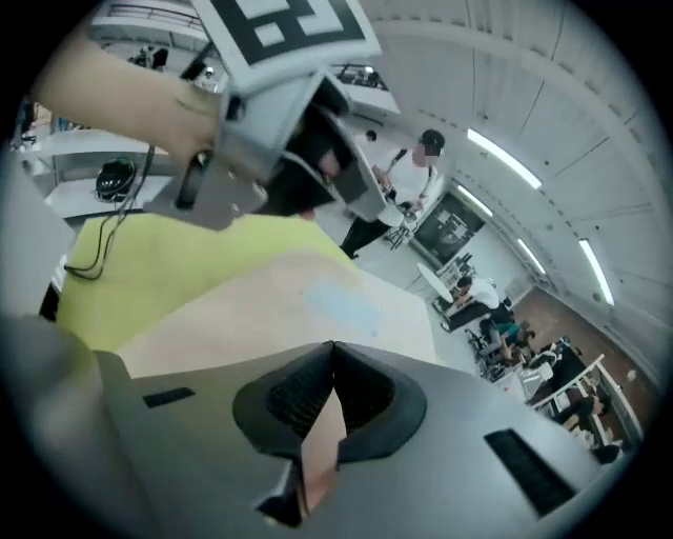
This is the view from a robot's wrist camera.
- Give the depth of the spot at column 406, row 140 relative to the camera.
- 344.7 cm
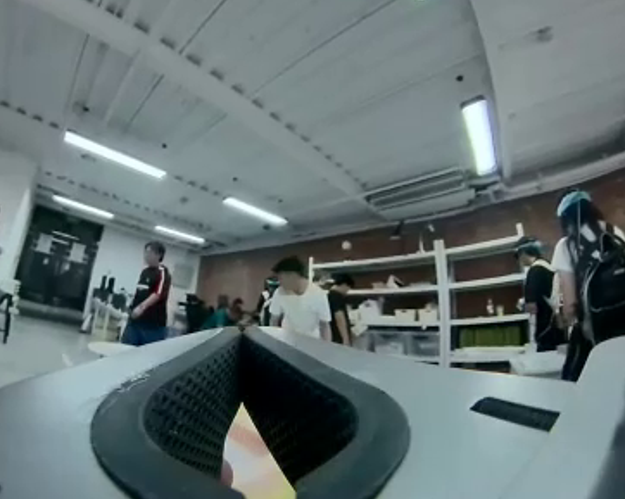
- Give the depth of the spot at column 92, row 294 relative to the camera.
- 396.3 cm
